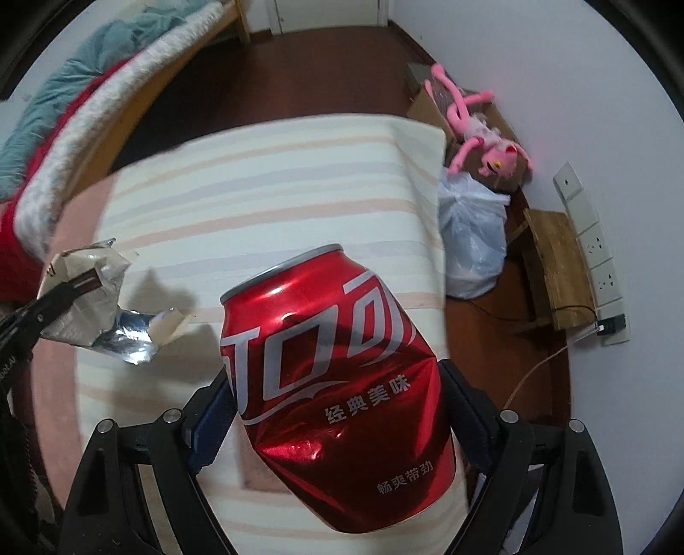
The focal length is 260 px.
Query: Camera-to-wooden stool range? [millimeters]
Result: 409 millimeters
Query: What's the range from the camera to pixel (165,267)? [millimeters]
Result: 201 millimeters
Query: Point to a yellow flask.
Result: can't see any yellow flask
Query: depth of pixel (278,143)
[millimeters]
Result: 239 millimeters
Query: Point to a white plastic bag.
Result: (470,238)
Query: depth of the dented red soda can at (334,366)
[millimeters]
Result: 81 millimeters
